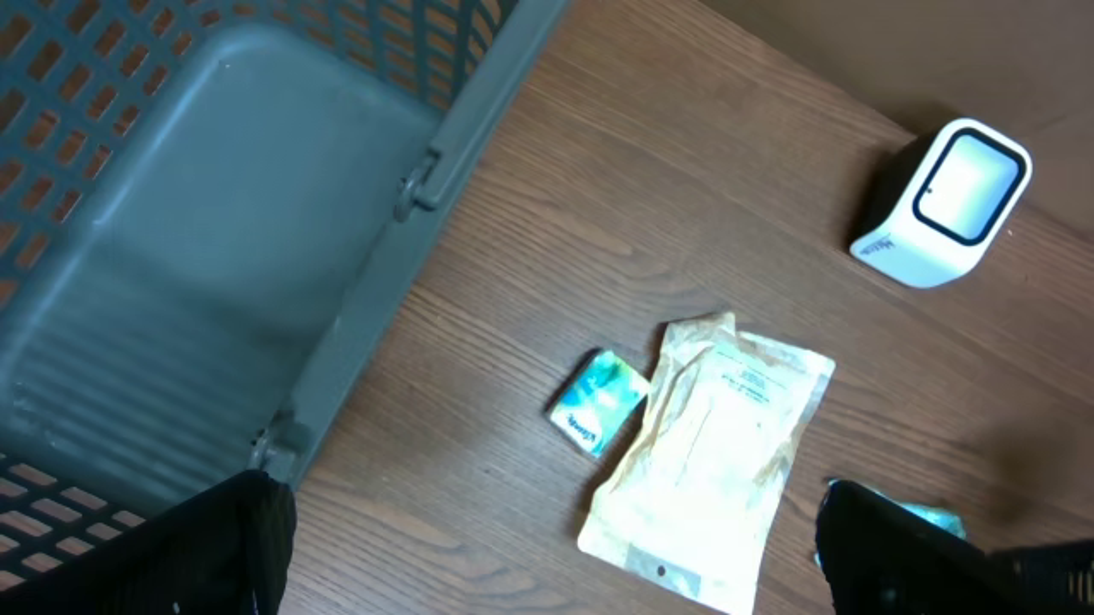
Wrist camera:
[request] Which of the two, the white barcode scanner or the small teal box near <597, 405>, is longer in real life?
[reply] The white barcode scanner
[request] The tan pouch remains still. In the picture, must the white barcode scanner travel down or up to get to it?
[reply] Down
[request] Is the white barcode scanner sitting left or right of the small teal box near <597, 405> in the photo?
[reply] Right
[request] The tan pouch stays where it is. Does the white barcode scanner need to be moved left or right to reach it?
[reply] Left
